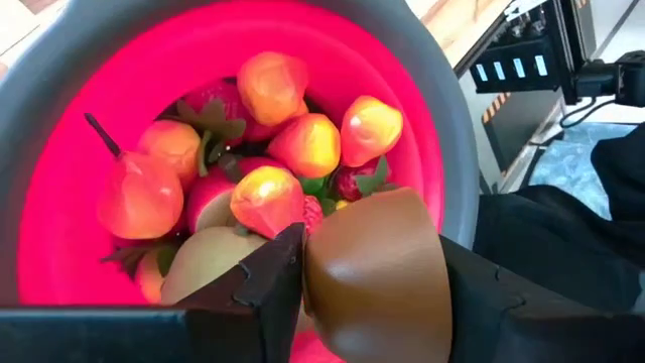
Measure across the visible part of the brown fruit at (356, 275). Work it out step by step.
Actual size ≈ 3.6 cm
Opposite edges: (305, 275), (446, 275)
Size in the image = 446 - 305 = 141 px
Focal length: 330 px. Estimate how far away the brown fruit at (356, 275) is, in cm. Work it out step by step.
Distance = focal length · actual size / size in the image = 330 · 3.6 / 141 = 8.4 cm
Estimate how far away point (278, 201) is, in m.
0.134
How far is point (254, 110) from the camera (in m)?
0.140
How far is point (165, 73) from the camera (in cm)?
12.0
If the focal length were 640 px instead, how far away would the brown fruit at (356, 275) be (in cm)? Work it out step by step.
Distance = focal length · actual size / size in the image = 640 · 3.6 / 141 = 16.3 cm
